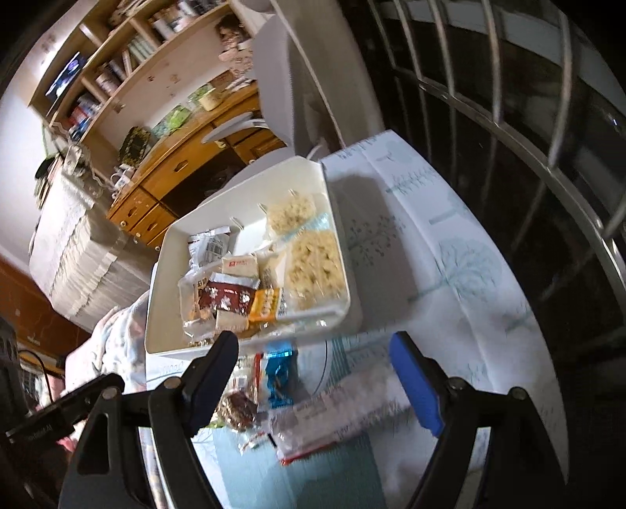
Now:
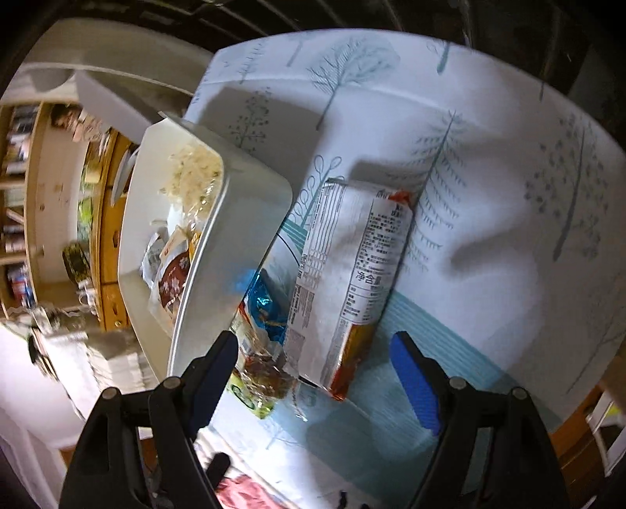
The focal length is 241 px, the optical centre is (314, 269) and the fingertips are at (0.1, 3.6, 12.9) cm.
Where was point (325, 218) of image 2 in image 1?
[370, 376]
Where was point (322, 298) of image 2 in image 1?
[330, 416]
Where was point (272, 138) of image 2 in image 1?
[376, 272]
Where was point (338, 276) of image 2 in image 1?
[350, 414]
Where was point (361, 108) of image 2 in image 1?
[443, 315]
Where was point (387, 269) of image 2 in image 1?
[374, 428]
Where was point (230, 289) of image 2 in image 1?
[263, 345]
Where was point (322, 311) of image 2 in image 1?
[324, 422]
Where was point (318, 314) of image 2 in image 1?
[320, 421]
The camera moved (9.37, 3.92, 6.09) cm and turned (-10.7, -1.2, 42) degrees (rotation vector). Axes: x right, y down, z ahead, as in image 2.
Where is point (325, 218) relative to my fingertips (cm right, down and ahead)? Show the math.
In image 1: (370, 376)
Lens distortion: too large to triangulate
Depth by eye ≈ 15.7 cm
Right of the camera = (x - centre x) × depth / focal length = (325 - 314) × 15.7 / 241 = 0.7 cm
Down from the camera = (y - centre y) × depth / focal length = (218 - 269) × 15.7 / 241 = -3.3 cm
From the fingertips = (right, down, depth) - fingertips = (0.7, -3.3, 15.7) - (0.1, 3.6, 12.9) = (0.6, -6.9, 2.8) cm
If I closed now, would that point be between the fingertips? no
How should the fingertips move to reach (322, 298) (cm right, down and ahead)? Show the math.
In image 1: (330, 416)
Lens distortion: too large to triangulate
Depth by eye ≈ 16.1 cm
Right of the camera = (x - centre x) × depth / focal length = (322 - 314) × 16.1 / 241 = 0.5 cm
Down from the camera = (y - centre y) × depth / focal length = (298 - 269) × 16.1 / 241 = 1.9 cm
From the fingertips = (right, down, depth) - fingertips = (0.5, 1.9, 16.1) - (0.1, 3.6, 12.9) = (0.4, -1.7, 3.2) cm
If I closed now, would that point be between the fingertips? no
